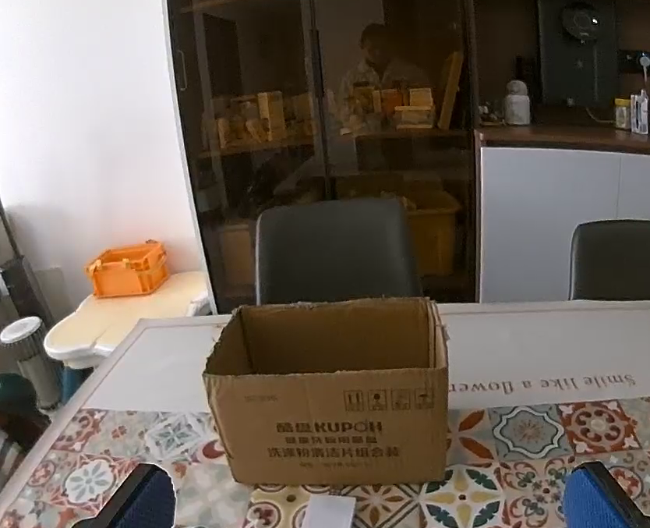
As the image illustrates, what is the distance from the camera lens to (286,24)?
1.238 meters

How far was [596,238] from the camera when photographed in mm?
799

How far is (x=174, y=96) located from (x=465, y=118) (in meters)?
0.837

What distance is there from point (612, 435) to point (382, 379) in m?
0.317

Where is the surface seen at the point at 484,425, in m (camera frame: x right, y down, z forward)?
(0.192, 0.193, 0.534)

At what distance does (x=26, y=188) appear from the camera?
1.896 meters

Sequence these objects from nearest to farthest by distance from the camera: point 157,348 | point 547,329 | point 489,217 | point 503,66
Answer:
1. point 547,329
2. point 157,348
3. point 489,217
4. point 503,66

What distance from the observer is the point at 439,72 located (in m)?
1.261

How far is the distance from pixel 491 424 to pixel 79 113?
1911mm

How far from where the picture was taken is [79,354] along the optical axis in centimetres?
141.4

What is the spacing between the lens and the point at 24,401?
2.160ft

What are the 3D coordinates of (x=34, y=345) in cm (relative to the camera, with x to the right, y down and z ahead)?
(-107.8, 26.0, 152.3)

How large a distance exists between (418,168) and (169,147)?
951 mm

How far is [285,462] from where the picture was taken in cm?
46.5

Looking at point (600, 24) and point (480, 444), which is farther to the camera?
point (600, 24)

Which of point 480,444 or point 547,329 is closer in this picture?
point 480,444

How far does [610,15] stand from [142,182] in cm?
181.2

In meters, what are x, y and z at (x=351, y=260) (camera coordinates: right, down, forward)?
(0.064, -0.008, 1.159)

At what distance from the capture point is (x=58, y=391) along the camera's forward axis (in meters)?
1.599

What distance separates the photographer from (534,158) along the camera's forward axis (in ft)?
3.721

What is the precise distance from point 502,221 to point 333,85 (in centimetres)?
60.2

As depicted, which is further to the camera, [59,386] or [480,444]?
[59,386]

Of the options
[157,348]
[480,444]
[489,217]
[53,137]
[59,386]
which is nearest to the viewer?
[480,444]
